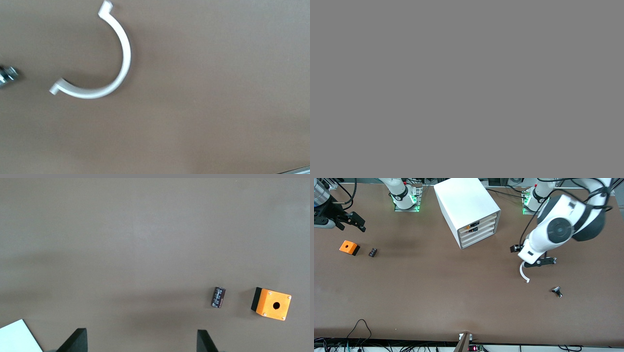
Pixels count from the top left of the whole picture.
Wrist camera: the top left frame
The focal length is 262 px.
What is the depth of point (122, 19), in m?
0.439
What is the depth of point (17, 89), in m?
0.501
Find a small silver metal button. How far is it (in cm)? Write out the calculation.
Location: (0, 76)
Opposite edges: (1, 87), (3, 67)
Span in pixels = √((3 − 1)² + (87 − 67)²) = 20 px
Real span ≈ 3.8 cm
Distance = focal length × real span ÷ span in pixels = 262 × 3.8 ÷ 20 = 49.8 cm
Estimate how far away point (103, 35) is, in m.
0.450
